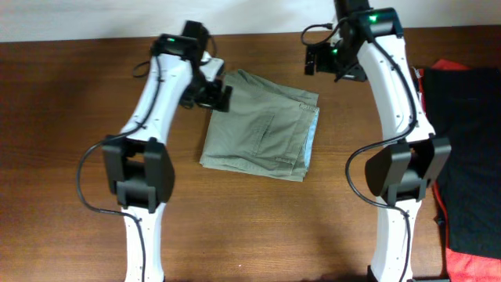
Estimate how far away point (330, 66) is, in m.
0.762
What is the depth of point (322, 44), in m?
0.765
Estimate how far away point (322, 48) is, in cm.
76.4
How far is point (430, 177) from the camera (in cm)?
56.2
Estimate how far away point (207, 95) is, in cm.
80.4
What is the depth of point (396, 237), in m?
0.623
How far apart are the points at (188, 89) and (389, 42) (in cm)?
41.1
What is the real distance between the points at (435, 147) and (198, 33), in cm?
48.3
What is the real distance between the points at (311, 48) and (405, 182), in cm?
36.1
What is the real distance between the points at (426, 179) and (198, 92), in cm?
47.3
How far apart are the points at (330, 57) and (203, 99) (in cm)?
29.2
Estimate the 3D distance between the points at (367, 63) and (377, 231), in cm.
30.7
